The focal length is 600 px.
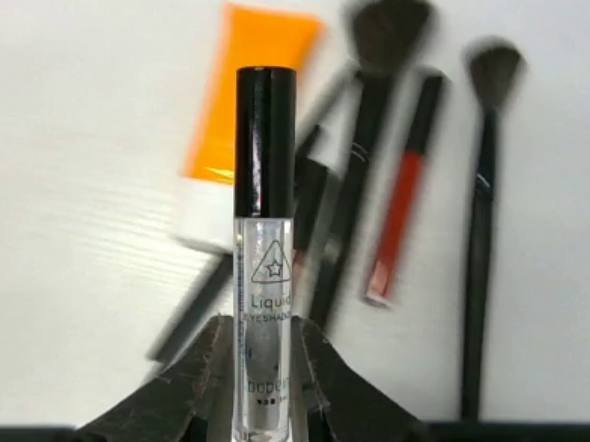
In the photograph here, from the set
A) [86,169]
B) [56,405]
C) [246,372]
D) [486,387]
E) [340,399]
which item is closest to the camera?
[340,399]

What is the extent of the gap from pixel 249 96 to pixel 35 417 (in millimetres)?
205

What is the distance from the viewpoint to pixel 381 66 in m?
0.267

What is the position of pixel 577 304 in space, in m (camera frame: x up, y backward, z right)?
(-0.034, -0.244, 0.114)

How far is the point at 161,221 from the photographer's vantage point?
0.275 metres

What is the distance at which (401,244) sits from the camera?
0.830 feet

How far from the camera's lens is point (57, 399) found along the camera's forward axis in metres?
0.262

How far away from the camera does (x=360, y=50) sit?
273mm

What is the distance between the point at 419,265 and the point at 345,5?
0.129 meters

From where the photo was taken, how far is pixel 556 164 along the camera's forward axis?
0.257 meters

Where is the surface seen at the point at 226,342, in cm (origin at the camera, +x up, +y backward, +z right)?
(-2.5, -12.3, -1.4)

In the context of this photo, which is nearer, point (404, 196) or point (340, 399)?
point (340, 399)

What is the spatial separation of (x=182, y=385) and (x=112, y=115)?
0.223 metres

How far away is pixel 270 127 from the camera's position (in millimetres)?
135

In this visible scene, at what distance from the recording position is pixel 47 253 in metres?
0.279

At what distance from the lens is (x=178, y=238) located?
26.2 centimetres

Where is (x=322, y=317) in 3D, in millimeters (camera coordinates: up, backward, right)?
(-41, -248, 11)

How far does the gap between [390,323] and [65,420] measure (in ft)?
0.499

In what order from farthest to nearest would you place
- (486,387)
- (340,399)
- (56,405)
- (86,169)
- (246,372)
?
(86,169) → (56,405) → (486,387) → (246,372) → (340,399)

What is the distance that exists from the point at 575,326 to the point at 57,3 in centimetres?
29.3

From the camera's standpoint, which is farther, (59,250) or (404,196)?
(59,250)

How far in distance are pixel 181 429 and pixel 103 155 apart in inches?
9.13

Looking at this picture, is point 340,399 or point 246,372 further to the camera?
point 246,372
